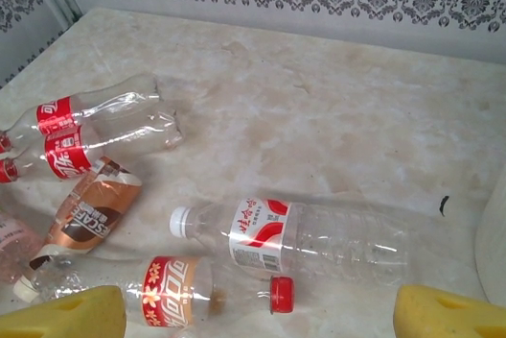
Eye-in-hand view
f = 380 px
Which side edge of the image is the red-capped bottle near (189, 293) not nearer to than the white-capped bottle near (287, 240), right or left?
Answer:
right
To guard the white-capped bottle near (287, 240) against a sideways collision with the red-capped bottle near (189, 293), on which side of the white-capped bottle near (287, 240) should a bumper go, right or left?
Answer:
left
